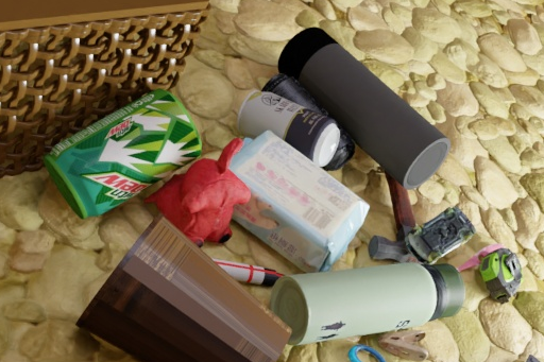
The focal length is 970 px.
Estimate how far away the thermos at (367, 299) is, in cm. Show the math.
Edge pixels: (272, 312), (464, 285)
Actual size across the line of sight: about 21.8 cm
Size in the image = sqrt((464 - 272)^2 + (312 - 285)^2) = 194 px
Distance from the camera = focal length * actual size / size in the image = 970 * 21.8 / 194 = 109.0 cm
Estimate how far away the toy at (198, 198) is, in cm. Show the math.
Edge pixels: (148, 202), (240, 138)
Actual size across the line of sight: about 12.0 cm
Size in the image = sqrt((240 - 148)^2 + (202 - 138)^2) = 112 px
Distance from the camera = focal length * actual size / size in the image = 970 * 12.0 / 112 = 103.9 cm
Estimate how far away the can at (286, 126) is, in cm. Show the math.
Edge pixels: (240, 107), (338, 147)
Actual size across the line of sight: about 12.9 cm
Size in the image = sqrt((338 - 240)^2 + (147 - 107)^2) = 106 px
Distance from the camera = focal length * actual size / size in the image = 970 * 12.9 / 106 = 118.0 cm
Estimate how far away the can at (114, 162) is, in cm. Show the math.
Edge pixels: (59, 191), (190, 116)
Actual size across the line of sight: about 15.7 cm
Size in the image = sqrt((190 - 59)^2 + (191 - 116)^2) = 151 px
Distance from the camera = focal length * actual size / size in the image = 970 * 15.7 / 151 = 100.9 cm
